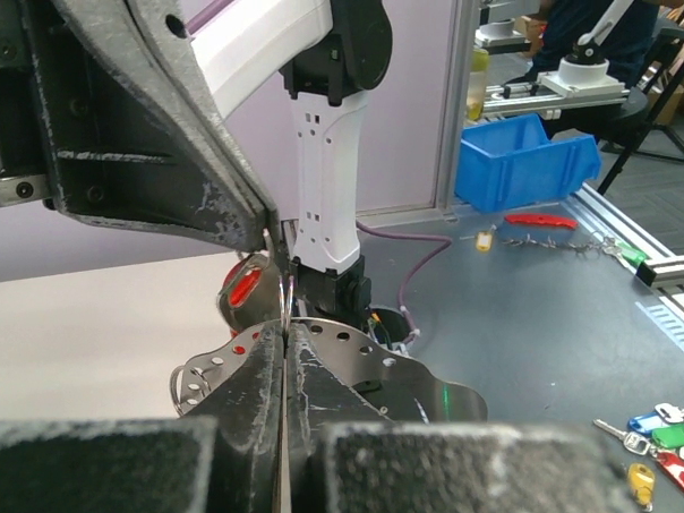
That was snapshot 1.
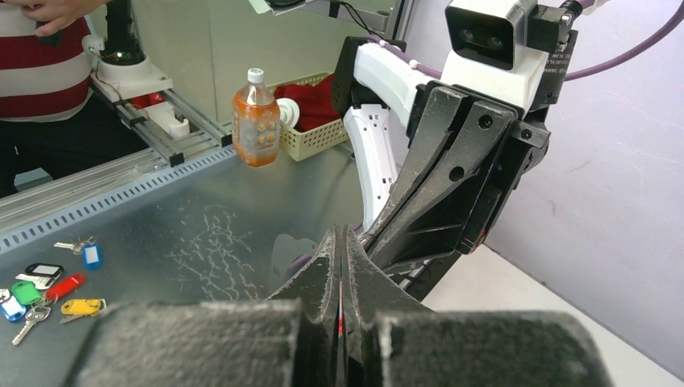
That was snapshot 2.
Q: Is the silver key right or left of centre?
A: left
